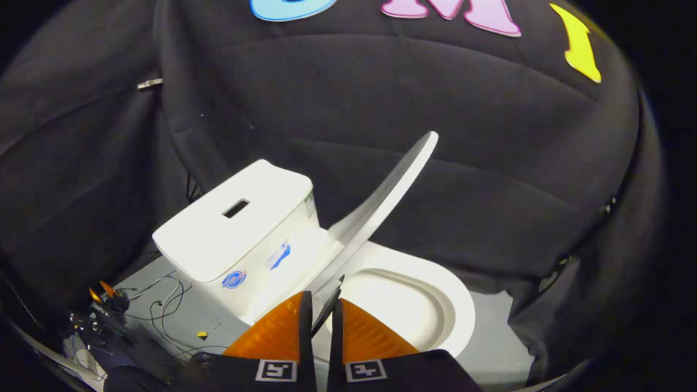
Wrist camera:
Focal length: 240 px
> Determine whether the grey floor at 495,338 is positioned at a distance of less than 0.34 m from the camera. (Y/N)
N
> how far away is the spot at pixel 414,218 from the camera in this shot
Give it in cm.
roughly 82 cm
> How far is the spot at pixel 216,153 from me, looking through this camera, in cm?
roughly 98 cm
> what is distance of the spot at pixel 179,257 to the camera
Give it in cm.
roughly 34 cm
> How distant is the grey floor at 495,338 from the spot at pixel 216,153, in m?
roughly 1.50 m
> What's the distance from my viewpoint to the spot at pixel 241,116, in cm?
roughly 82 cm
